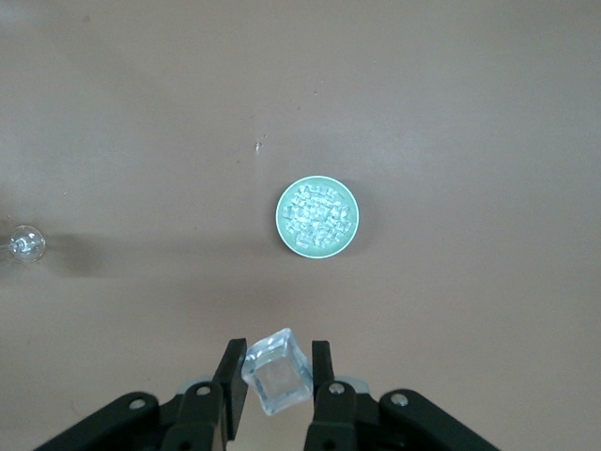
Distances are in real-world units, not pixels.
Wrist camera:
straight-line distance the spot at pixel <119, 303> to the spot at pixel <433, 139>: 0.64 m.
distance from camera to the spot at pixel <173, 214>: 0.65 m.
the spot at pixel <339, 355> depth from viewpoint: 0.67 m.
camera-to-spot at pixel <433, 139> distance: 0.62 m.
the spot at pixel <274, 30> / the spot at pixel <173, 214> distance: 0.36 m.
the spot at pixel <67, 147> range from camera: 0.64 m.
